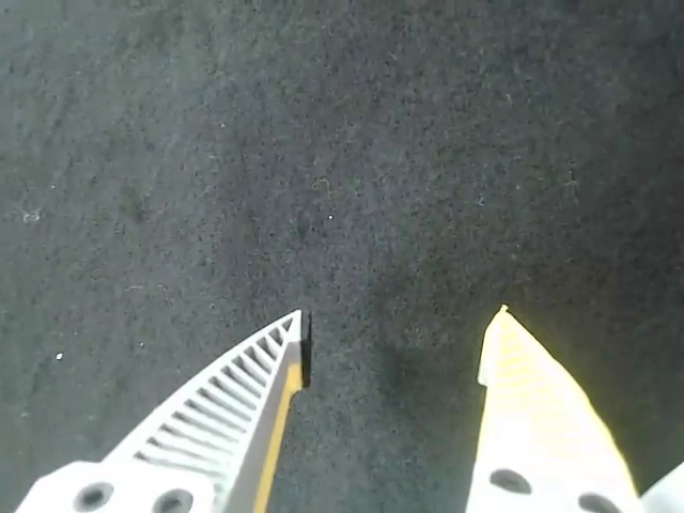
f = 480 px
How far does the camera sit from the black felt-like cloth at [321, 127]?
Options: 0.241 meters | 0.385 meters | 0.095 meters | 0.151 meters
0.151 meters
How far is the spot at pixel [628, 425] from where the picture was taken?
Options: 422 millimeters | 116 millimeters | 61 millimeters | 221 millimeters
116 millimeters
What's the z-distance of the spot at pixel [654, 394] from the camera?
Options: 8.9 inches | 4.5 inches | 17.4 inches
4.5 inches
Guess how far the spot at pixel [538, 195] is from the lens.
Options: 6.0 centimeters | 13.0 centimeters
13.0 centimeters
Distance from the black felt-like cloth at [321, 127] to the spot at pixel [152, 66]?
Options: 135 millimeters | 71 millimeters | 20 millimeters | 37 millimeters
71 millimeters
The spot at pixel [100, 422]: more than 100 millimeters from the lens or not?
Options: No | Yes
Yes
